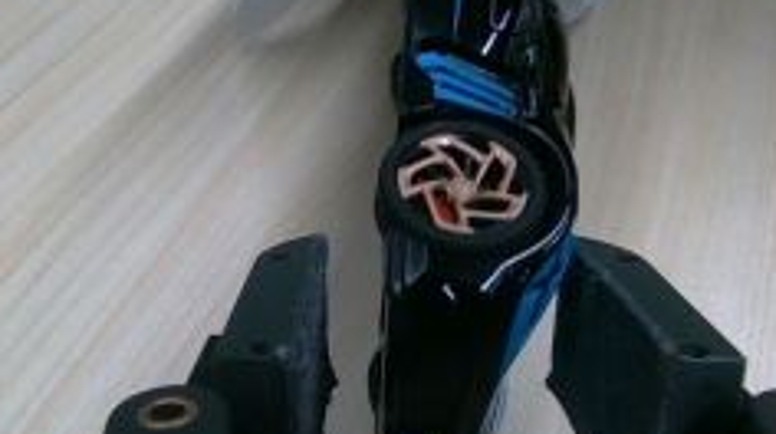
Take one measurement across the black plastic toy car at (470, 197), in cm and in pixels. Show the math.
True span ≈ 2.2 cm
Edges: (376, 194), (573, 201)
Apparent span = √((573 − 376)² + (201 − 194)²) = 197 px
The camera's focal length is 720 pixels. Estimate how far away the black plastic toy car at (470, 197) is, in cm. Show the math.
Depth = focal length × true span / apparent span = 720 × 2.2 / 197 = 8.0 cm
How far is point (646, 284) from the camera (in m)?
0.086
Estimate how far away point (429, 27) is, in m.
0.104
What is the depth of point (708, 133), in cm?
19.0
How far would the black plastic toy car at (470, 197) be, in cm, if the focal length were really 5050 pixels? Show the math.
Depth = focal length × true span / apparent span = 5050 × 2.2 / 197 = 56.4 cm
